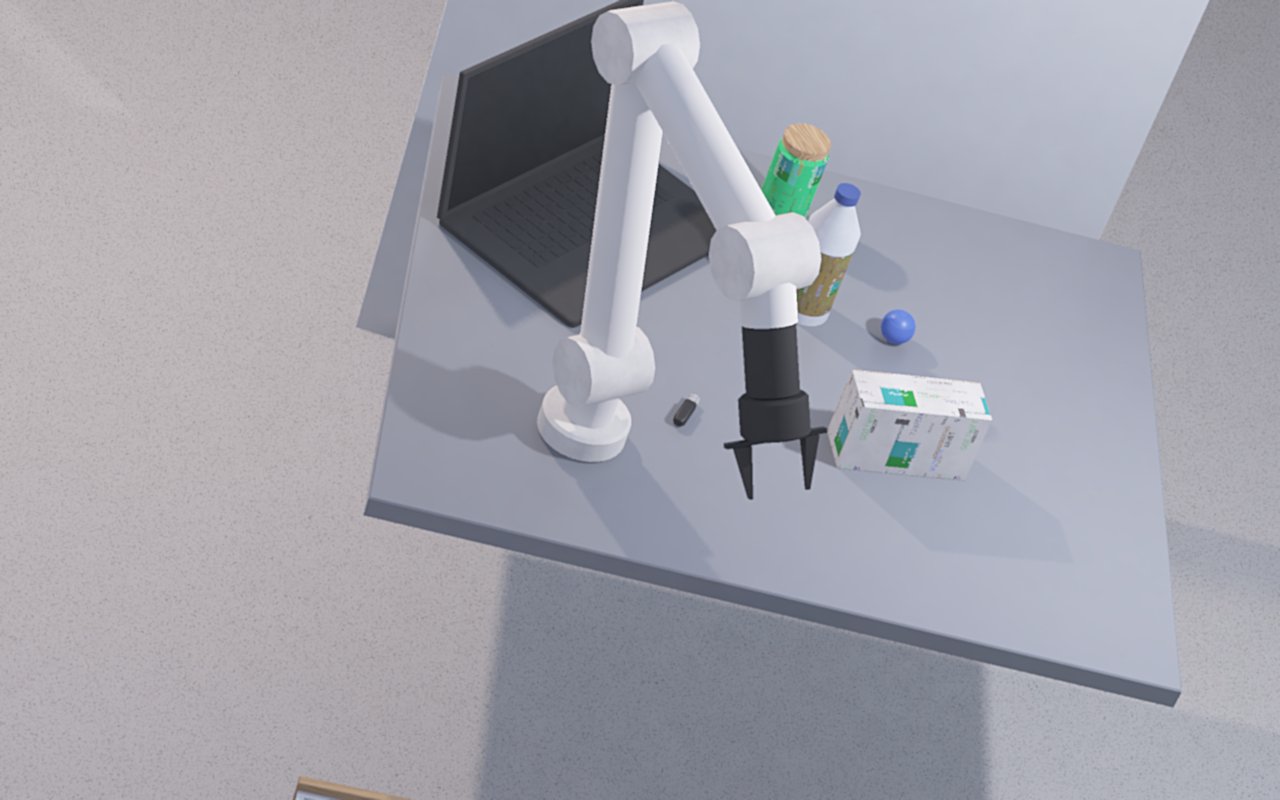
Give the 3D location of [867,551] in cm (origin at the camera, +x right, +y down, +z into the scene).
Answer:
(26.1, 17.4, 385.5)

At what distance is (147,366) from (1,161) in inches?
18.41

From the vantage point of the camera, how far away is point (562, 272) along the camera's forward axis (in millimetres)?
4068

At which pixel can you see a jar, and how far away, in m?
(796,169), 4.201 m

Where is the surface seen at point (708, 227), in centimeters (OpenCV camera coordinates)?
(8.6, -21.7, 421.3)

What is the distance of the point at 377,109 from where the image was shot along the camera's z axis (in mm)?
5306

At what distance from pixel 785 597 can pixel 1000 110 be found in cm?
108.3

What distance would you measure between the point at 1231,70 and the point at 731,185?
2.77m

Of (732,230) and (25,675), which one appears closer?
(732,230)

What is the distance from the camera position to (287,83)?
5294 millimetres

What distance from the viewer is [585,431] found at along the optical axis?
382.5cm

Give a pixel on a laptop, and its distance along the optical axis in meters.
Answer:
(550, 171), 4.212 meters

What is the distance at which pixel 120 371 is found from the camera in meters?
4.70

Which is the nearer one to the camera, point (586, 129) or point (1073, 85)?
point (586, 129)

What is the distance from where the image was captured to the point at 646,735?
14.572 feet

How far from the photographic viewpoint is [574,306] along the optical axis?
13.206 ft

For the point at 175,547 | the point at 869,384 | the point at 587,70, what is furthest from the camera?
the point at 175,547

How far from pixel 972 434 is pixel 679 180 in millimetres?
570

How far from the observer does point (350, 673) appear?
438.2 centimetres
